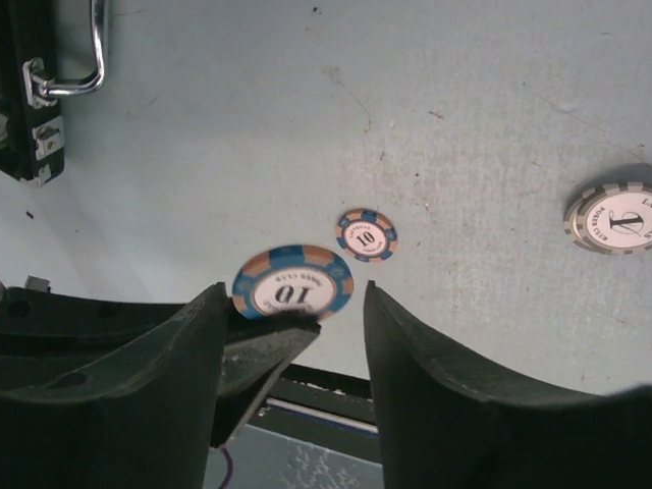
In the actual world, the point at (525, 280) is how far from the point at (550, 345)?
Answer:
Roughly 5.8 cm.
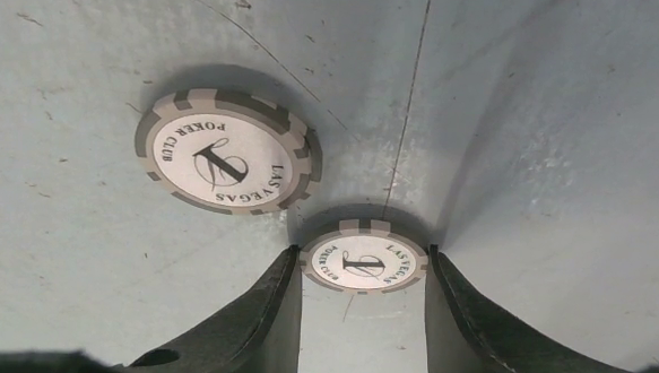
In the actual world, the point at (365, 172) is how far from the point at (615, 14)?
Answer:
Roughly 6.4 cm.
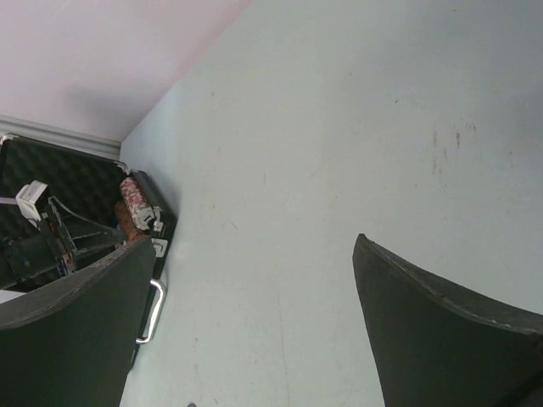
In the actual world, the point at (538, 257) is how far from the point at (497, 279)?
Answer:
Roughly 2.1 cm.
